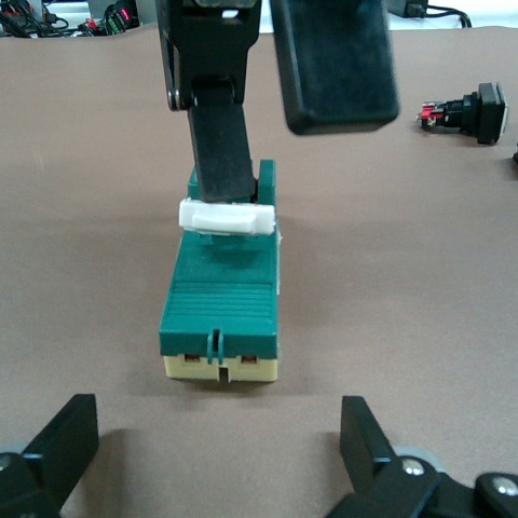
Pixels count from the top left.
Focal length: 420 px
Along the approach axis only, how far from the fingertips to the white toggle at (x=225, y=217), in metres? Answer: 0.010 metres
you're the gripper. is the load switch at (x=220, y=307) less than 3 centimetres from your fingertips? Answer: No
